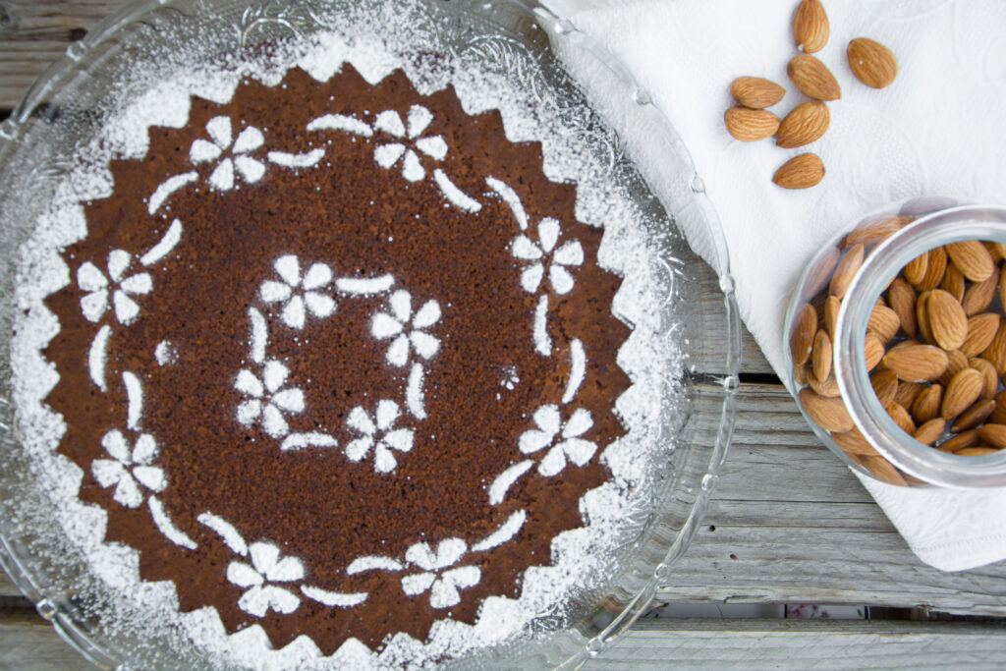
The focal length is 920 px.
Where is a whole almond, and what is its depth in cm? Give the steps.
Pixel: (876, 229)
Edge pixels: (842, 244), (911, 217)
Span in the image = √((911 − 842)² + (244 − 217)²) = 74 px
Physical span ≈ 2.6 cm
Distance from the camera = focal length × physical span / span in the image = 920 × 2.6 / 74 = 32.3 cm
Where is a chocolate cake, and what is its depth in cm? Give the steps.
Pixel: (336, 358)
Edge pixels: (119, 160), (549, 562)
Span in the image = √((549 − 119)² + (562 − 160)²) = 589 px
Physical span ≈ 21.6 cm
Distance from the camera = focal length × physical span / span in the image = 920 × 21.6 / 589 = 33.7 cm
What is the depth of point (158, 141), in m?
0.34
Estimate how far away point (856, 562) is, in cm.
37.7
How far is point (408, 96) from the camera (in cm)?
33.8
